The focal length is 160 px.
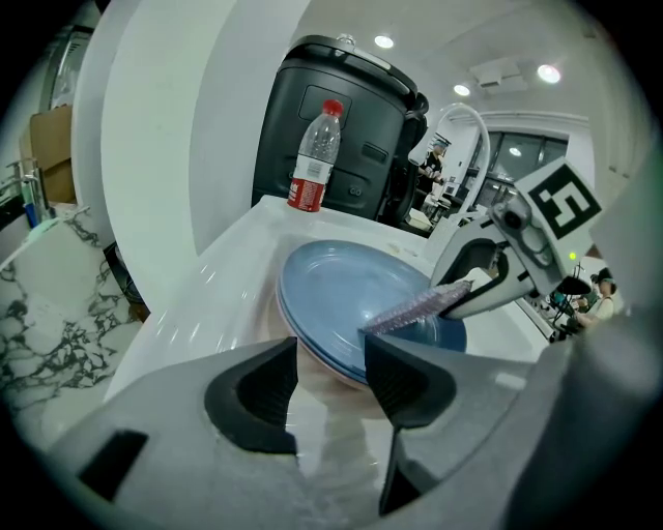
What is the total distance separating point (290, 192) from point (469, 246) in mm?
273

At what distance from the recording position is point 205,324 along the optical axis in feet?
0.307

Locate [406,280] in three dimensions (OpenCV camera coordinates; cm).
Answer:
(12.6, 3.1, 25.0)

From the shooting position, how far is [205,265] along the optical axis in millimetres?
129

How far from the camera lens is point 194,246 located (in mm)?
173

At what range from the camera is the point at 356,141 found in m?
0.466

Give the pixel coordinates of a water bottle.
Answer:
(314, 154)

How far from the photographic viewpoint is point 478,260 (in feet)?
0.464

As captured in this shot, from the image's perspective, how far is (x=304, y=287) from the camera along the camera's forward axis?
17.8cm

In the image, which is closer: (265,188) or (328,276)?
(328,276)

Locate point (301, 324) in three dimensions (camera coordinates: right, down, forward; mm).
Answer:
(-25, 53, 125)

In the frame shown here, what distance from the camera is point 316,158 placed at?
21.8cm

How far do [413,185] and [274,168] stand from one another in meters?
0.674

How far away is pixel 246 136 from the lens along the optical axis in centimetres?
22.2

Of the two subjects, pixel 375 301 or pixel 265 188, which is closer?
pixel 375 301

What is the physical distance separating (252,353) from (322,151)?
268mm

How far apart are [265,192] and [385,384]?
0.601m

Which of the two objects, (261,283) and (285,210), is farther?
(285,210)
